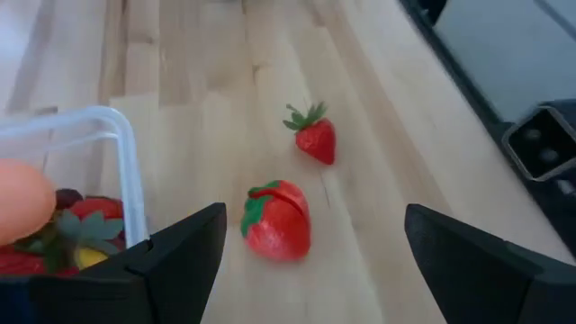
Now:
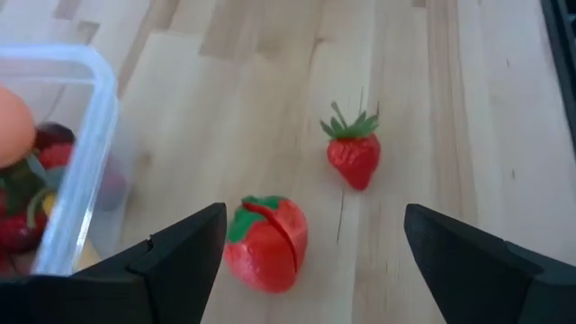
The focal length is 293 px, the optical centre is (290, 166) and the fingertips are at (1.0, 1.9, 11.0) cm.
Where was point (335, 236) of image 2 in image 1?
[326, 204]
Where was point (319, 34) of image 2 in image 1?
[254, 62]
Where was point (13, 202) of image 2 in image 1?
[51, 261]
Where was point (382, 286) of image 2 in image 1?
[375, 227]
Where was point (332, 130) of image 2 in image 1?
[295, 124]
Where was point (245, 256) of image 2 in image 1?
[267, 231]
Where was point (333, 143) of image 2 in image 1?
[298, 134]
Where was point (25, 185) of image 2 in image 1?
[58, 243]
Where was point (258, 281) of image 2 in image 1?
[283, 249]
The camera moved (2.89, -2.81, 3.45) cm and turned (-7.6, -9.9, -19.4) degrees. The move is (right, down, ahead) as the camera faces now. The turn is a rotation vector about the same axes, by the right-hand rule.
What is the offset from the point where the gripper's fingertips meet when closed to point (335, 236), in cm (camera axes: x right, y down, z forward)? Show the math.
In image 1: (326, 204)
Lens distortion: small
Without the rotation = (326, 204) rotated by (7.6, 9.9, 19.4) degrees = (369, 185)
Parallax in y = 185 - 236 = -51 px
Pixels from centre = 185 - 166 = 19 px
Depth = (focal length * move down - pixels from centre * move ahead) / parallax = (293 * (-2.81) - 19 * 3.45) / (-51) = (-823.33 - 65.55) / (-51) = -888.88 / (-51) = 17.4 cm
Right of the camera = (x - centre x) * depth / focal length = (335 - 290) * 17.4 / 293 = 2.7 cm
Down from the camera = (y - centre y) * depth / focal length = (236 - 166) * 17.4 / 293 = 4.2 cm
From the fingertips = (right, down, depth) - fingertips = (2.7, 4.2, 17.4) - (1.0, 1.9, 11.0) = (1.7, 2.3, 6.4) cm
Between the fingers? no
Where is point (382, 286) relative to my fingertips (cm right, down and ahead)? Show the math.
In image 1: (375, 227)
Lens distortion: small
Without the rotation = (375, 227) rotated by (7.6, 9.9, 19.4) degrees = (409, 225)
Parallax in y = 225 - 286 = -61 px
Pixels from centre = 225 - 166 = 59 px
Depth = (focal length * move down - pixels from centre * move ahead) / parallax = (293 * (-2.81) - 59 * 3.45) / (-61) = (-823.33 - 203.55) / (-61) = -1026.88 / (-61) = 16.8 cm
Right of the camera = (x - centre x) * depth / focal length = (382 - 290) * 16.8 / 293 = 5.3 cm
Down from the camera = (y - centre y) * depth / focal length = (286 - 166) * 16.8 / 293 = 6.9 cm
From the fingertips = (right, down, depth) - fingertips = (5.3, 6.9, 16.8) - (1.0, 1.9, 11.0) = (4.3, 5.0, 5.8) cm
Between the fingers? no
